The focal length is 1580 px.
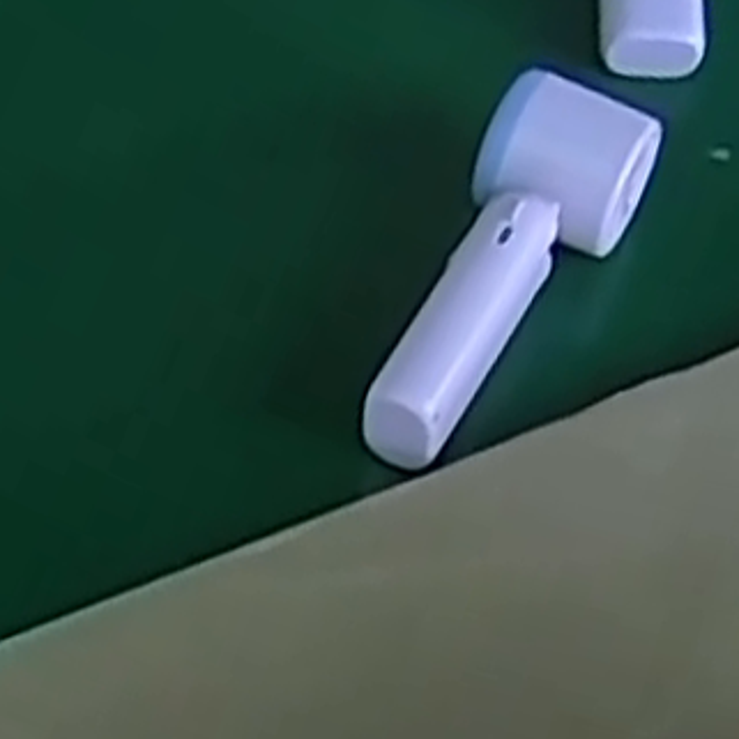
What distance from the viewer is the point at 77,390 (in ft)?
2.325

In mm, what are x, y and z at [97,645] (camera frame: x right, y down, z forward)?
(-82, 83, 477)

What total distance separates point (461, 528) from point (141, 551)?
0.868 feet

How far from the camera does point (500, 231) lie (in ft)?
1.837

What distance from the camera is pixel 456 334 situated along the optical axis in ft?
1.776

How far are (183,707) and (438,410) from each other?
130 mm

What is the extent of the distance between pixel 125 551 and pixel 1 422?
3.30 inches

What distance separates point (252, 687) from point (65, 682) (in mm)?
56

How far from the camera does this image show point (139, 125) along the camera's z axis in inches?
28.06

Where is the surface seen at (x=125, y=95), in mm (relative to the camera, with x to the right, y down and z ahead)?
(-106, -119, 704)

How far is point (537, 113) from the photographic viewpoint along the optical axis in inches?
22.81

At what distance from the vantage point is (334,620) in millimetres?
499

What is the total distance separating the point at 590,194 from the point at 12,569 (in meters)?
0.353

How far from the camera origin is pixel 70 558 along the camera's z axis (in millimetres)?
762

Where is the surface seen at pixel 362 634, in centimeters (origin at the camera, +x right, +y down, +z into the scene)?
(-0.2, 8.4, 49.8)

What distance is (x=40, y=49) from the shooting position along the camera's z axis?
0.701 metres

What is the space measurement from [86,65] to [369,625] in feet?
1.059

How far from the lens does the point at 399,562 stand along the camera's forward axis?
512 millimetres
